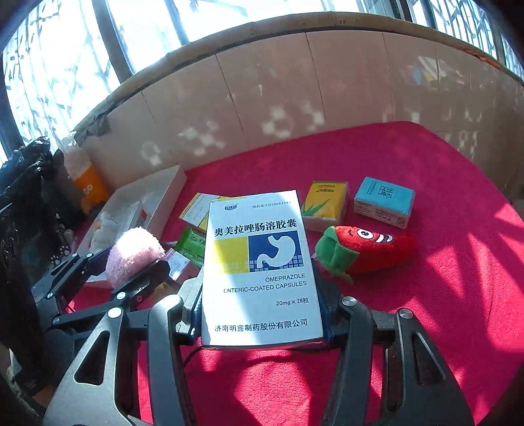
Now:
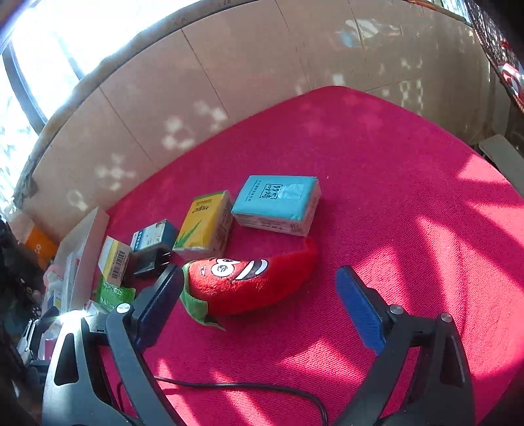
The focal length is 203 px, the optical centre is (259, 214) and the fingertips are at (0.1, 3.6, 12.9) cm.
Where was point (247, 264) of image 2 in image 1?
[379, 235]
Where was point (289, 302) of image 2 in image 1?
[395, 271]
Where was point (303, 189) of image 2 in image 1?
[408, 196]
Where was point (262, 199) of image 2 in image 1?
[379, 195]
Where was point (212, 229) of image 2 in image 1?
[339, 208]
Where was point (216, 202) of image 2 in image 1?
[340, 188]
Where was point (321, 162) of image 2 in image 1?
[409, 181]
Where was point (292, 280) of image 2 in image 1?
[403, 254]
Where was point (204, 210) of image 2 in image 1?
[329, 192]
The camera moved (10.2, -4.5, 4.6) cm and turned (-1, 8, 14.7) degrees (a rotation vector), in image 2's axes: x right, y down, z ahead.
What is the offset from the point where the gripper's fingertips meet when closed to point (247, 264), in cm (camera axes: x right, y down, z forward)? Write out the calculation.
Same point in image 1: (379, 235)
Lens distortion: too large to triangulate
Depth by eye ~ 13.9 cm
Right of the camera = (x - centre x) * depth / focal length = (247 - 259) * 13.9 / 203 = -0.8 cm
Down from the camera = (y - centre y) * depth / focal length = (264 - 214) * 13.9 / 203 = 3.4 cm
Offset = (right, down, depth) - fingertips = (-0.8, 3.4, 13.9) - (0.1, 3.6, 12.9) = (-0.9, -0.2, 1.0) cm
If I closed now, would that point be between the fingertips? maybe
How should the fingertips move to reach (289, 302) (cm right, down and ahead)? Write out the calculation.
Same point in image 1: (395, 271)
Lens distortion: too large to triangulate
Depth by eye ~ 14.2 cm
Right of the camera ~ 2.2 cm
Down from the camera ~ 6.7 cm
Offset = (right, down, depth) - fingertips = (2.2, 6.7, 14.2) - (0.1, 3.6, 12.9) = (2.1, 3.1, 1.3) cm
If I closed now, would that point be between the fingertips? no
